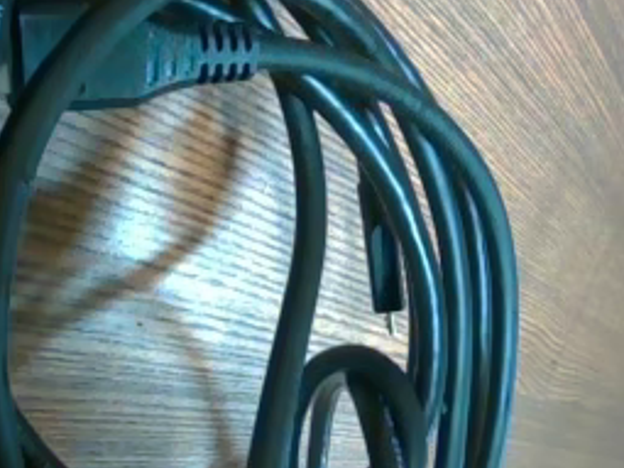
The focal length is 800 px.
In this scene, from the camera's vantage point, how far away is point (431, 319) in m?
0.151

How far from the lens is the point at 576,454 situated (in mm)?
528

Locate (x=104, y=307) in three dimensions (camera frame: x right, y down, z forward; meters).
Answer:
(-0.045, 0.016, 0.166)

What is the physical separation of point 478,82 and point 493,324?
0.134 metres

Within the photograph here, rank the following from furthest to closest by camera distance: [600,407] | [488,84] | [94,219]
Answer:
[600,407] → [488,84] → [94,219]

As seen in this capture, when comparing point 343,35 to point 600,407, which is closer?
point 343,35

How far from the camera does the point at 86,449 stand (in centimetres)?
17.4

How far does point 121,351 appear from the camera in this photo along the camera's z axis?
174mm

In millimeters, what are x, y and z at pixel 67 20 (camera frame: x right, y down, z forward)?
(-34, -29, 110)

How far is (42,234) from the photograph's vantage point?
149 mm

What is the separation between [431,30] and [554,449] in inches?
12.86

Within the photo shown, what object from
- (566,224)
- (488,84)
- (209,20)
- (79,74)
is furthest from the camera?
(566,224)

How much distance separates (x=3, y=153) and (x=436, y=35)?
0.561ft

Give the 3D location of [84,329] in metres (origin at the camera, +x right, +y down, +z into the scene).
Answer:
(-0.048, 0.020, 0.164)

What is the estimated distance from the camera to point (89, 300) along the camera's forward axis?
163 mm

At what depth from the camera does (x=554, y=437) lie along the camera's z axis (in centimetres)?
47.2

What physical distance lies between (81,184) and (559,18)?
0.212 m

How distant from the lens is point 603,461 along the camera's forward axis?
0.603m

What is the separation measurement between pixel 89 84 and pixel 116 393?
3.36 inches

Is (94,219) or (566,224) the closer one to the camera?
(94,219)

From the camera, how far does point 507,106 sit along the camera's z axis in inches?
11.47

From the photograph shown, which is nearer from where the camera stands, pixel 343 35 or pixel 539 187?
pixel 343 35

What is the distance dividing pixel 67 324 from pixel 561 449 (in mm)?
410
